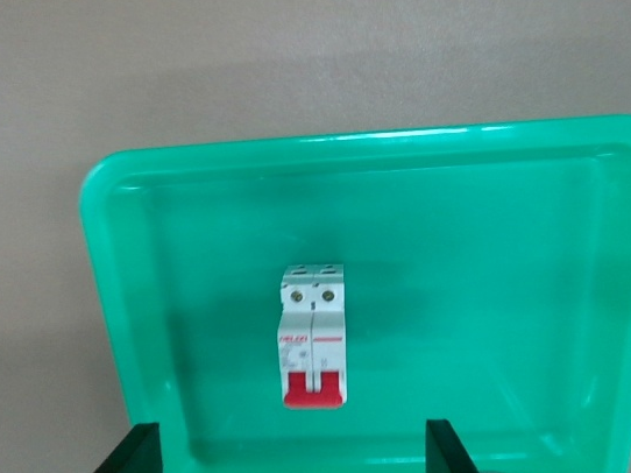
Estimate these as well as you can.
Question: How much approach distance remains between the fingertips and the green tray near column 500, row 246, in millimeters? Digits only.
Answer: 121

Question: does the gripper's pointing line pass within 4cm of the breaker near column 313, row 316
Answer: yes

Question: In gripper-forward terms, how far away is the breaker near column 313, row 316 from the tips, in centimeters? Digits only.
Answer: 8.6

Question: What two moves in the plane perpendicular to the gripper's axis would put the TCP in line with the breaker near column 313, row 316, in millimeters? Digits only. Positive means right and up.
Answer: [7, 22]

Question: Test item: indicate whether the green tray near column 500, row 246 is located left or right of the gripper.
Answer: right

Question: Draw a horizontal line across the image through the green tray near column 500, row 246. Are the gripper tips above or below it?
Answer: below

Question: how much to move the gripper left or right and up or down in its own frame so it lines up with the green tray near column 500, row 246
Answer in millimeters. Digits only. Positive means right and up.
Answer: [122, 58]

